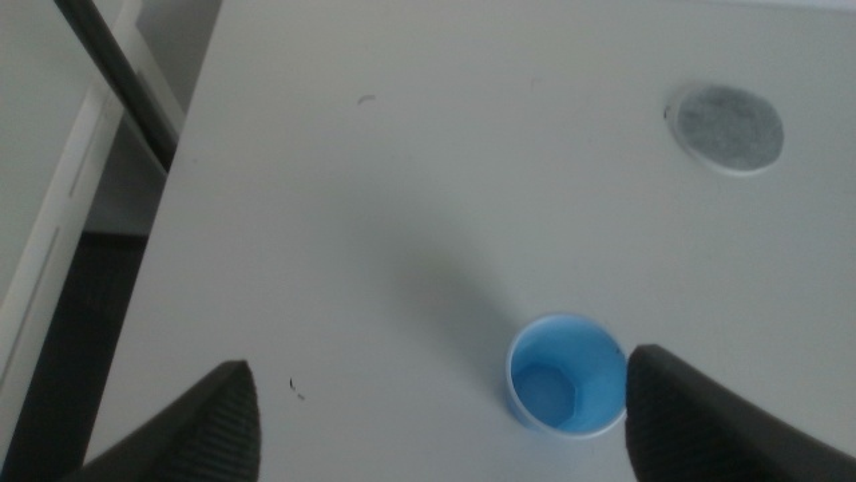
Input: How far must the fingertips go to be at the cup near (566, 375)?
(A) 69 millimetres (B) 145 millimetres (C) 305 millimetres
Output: (C) 305 millimetres
